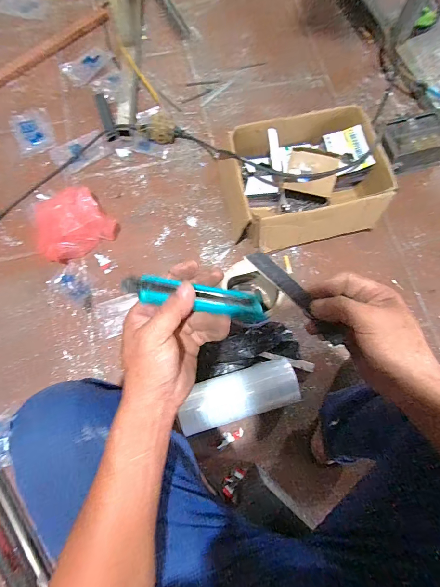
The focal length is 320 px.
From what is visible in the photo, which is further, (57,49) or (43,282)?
(57,49)

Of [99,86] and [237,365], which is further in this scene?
[99,86]

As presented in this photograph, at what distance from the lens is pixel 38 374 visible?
0.73m

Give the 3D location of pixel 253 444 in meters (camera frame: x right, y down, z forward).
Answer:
(0.075, 0.334, 0.704)

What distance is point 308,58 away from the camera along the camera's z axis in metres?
0.99

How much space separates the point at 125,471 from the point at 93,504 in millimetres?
40

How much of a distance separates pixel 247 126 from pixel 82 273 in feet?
1.78

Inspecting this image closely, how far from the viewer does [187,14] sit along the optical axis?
101.5 centimetres

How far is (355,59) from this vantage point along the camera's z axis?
3.315 feet

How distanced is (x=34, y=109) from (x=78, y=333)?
2.250 ft

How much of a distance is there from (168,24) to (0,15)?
54.5 cm

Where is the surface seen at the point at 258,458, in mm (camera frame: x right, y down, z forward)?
(84, 362, 697)

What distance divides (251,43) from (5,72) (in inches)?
30.10

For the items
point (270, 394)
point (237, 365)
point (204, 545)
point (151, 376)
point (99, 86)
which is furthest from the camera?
point (99, 86)

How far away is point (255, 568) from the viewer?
0.36m

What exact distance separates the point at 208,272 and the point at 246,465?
536mm

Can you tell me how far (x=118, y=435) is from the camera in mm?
281

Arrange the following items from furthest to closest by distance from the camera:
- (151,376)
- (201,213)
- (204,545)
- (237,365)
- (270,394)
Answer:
(201,213) > (237,365) > (270,394) > (204,545) > (151,376)

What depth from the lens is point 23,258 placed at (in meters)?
0.78

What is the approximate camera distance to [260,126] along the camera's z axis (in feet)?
2.53

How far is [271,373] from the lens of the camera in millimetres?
660

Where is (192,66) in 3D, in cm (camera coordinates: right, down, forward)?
(-8.4, -70.1, 97.9)

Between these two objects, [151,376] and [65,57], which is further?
[65,57]
